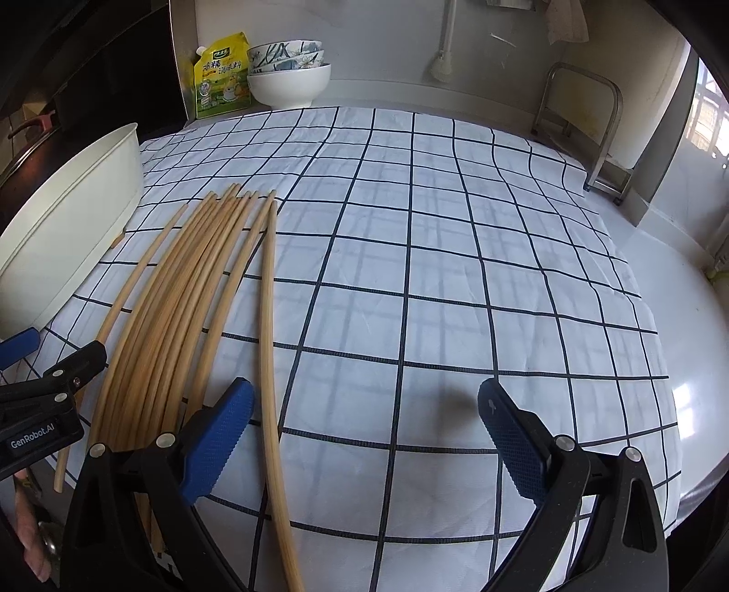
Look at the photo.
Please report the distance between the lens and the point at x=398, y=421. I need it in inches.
approx. 4.3 inches
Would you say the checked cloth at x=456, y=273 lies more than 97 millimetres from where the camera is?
yes
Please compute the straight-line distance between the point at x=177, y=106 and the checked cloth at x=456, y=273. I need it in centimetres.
approx. 58.8 centimetres
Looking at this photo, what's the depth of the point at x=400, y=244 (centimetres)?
approx. 17.0 centimetres
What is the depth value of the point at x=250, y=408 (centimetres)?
approx. 10.4 centimetres
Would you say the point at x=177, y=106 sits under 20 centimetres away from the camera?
no
